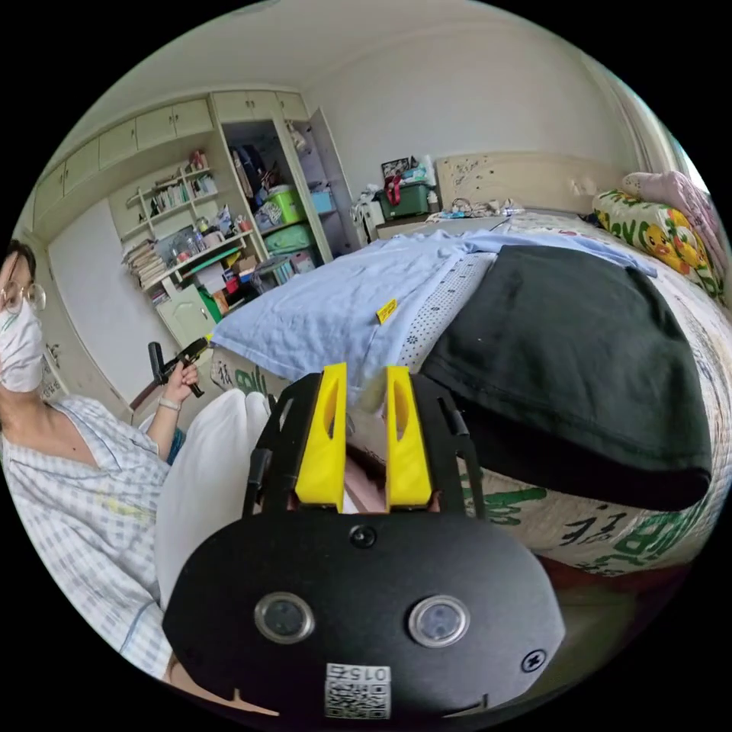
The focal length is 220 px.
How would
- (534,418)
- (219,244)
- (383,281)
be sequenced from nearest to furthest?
(534,418), (383,281), (219,244)

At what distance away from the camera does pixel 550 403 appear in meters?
0.16

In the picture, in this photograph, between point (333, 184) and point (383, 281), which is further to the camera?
point (333, 184)

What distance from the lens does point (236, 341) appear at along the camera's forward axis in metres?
0.53

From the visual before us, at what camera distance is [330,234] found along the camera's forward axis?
3.53m

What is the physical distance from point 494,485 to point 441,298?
1.012 feet

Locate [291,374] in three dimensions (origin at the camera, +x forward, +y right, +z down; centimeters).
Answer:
(37.8, -13.0, 0.8)

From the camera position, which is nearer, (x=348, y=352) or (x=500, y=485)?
(x=500, y=485)

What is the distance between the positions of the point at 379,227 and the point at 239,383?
2784 millimetres

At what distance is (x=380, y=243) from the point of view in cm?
101.9

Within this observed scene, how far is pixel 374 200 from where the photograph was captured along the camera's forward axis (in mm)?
2515

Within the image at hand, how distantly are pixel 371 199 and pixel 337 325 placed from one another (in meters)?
3.09

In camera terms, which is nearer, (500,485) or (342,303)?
(500,485)

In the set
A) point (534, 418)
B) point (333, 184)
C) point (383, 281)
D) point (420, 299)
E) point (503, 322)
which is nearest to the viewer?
point (534, 418)

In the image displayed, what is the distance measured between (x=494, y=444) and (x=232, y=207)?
12.523 ft

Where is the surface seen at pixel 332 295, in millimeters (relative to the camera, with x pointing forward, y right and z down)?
(478, -71, -171)

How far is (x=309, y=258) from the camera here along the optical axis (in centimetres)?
330.4

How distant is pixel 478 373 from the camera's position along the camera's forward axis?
206 mm

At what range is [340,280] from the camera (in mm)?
585

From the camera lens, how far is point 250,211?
2238 millimetres

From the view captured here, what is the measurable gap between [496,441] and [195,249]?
332.2 cm

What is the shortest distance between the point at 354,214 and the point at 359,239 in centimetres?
37.5

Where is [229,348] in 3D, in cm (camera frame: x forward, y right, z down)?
(51.9, -36.3, -5.8)
